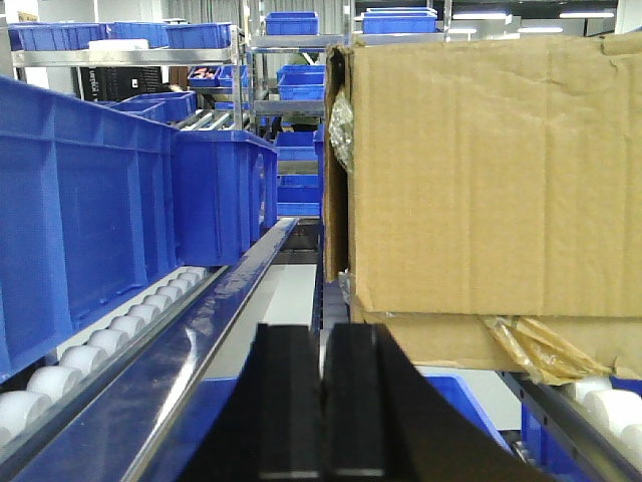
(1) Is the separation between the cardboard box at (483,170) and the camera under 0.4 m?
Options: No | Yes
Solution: Yes
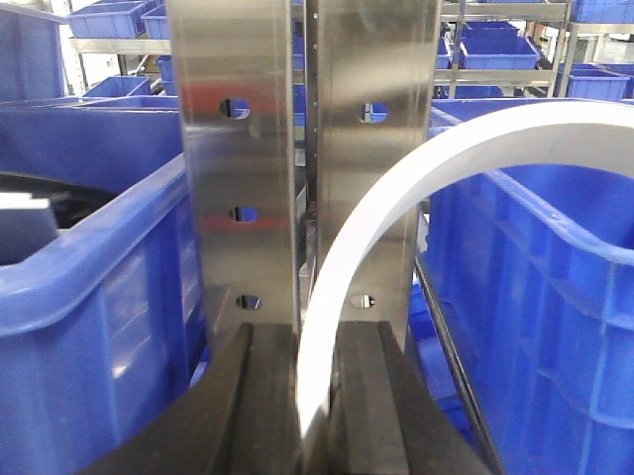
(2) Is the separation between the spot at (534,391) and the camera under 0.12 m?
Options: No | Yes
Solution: No
